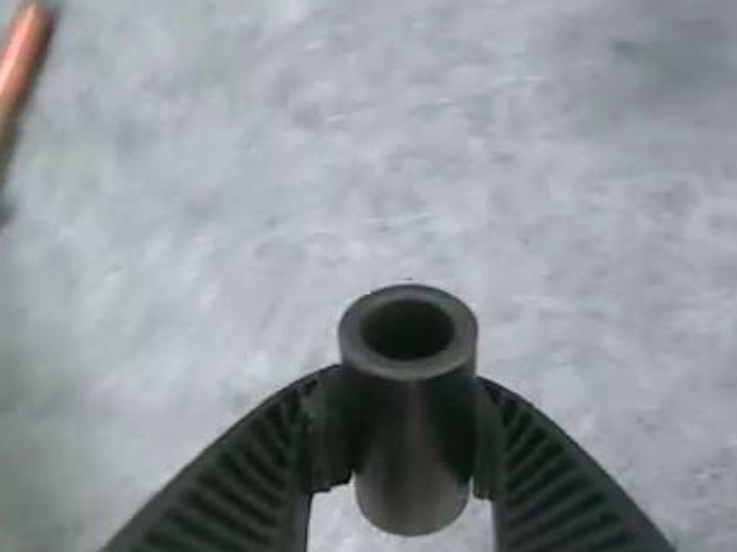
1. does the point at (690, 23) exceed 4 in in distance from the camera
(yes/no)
yes
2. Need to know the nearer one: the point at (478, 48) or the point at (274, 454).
the point at (274, 454)
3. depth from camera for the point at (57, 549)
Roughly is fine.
11 in
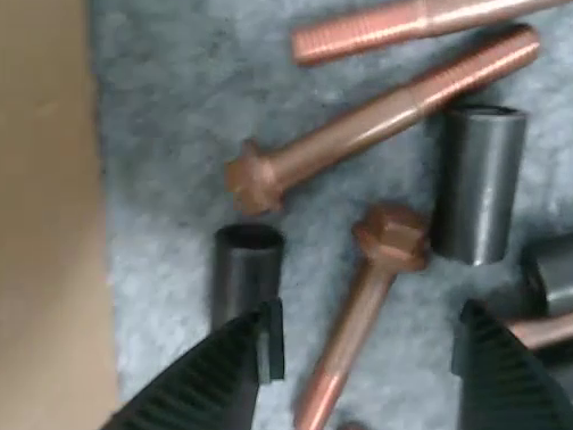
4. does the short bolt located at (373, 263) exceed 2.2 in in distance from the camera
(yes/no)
yes
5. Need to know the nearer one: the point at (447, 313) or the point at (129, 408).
the point at (129, 408)
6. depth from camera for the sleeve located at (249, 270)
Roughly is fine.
5 in
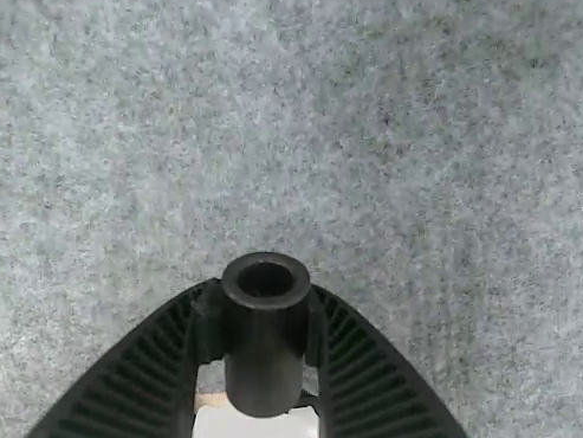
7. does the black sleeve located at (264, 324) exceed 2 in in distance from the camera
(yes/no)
yes
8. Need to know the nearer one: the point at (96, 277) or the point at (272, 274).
the point at (272, 274)
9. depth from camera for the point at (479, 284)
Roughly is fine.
9 in
